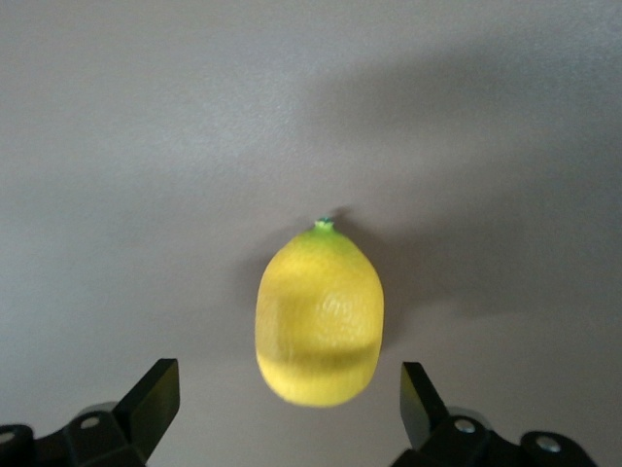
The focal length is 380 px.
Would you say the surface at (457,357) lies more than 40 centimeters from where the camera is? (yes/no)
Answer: no
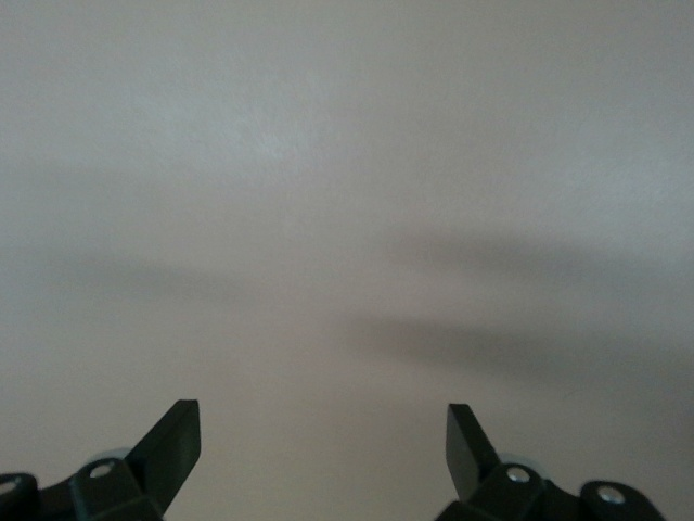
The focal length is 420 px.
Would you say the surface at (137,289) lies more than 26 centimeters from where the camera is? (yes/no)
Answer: yes
